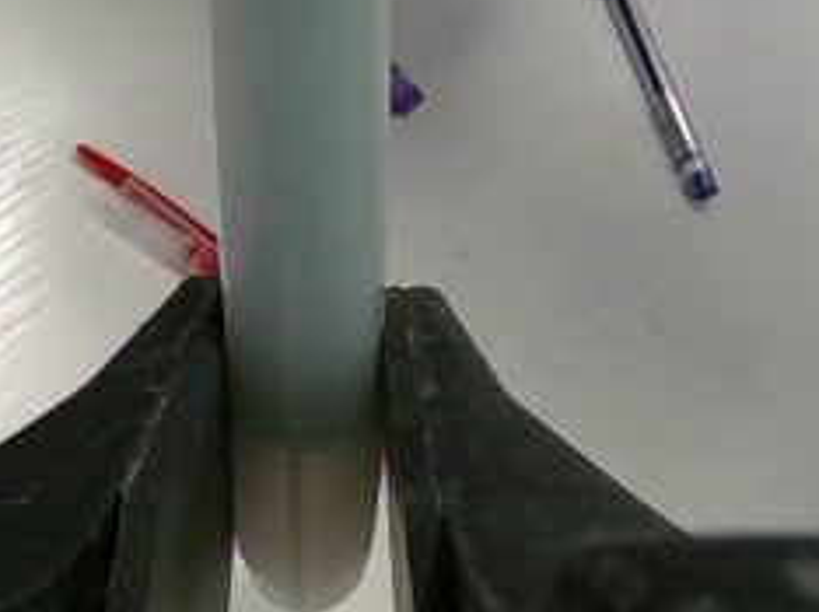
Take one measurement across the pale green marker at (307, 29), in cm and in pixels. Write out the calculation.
True size ≈ 1.4 cm
Edge pixels: (210, 27), (385, 31)
Apparent size = √((385 - 210)² + (31 - 27)²) = 175 px
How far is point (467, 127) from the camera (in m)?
0.416
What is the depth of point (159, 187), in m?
0.361
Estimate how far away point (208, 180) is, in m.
0.368
